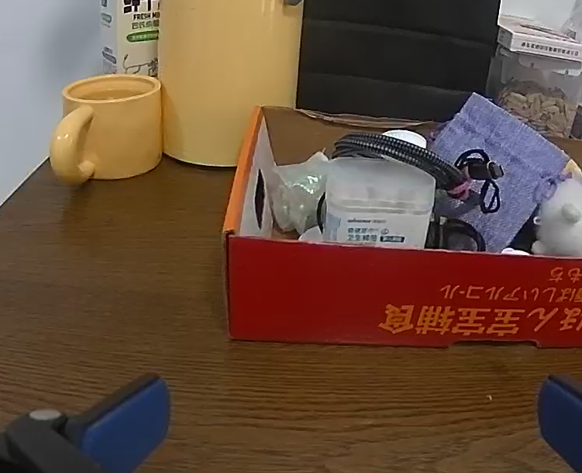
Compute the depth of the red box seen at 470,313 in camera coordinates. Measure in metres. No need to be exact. 0.32 metres
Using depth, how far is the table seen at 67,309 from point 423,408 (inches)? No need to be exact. 9 inches
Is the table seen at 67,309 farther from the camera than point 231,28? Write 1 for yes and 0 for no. 0
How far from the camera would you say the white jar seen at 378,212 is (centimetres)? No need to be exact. 35 centimetres
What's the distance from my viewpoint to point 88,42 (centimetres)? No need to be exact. 76 centimetres
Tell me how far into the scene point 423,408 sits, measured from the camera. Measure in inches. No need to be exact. 12 inches
